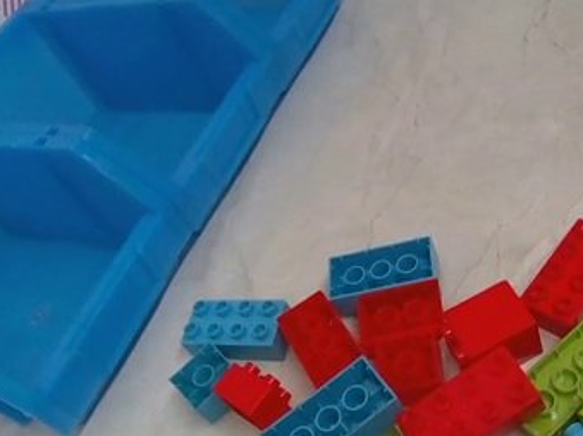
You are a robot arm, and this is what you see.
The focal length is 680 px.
**Question:** Depth estimate for the red brick near [580, 272], please. Report lengths in centimeters.
**Answer:** roughly 33.9 centimeters

**Question:** Of point [233, 208] and point [458, 256], which is a longer way from the camera?
**Answer:** point [233, 208]

**Question:** What's the depth to point [413, 79]? Report lengths in centimeters.
**Answer:** roughly 52.9 centimeters

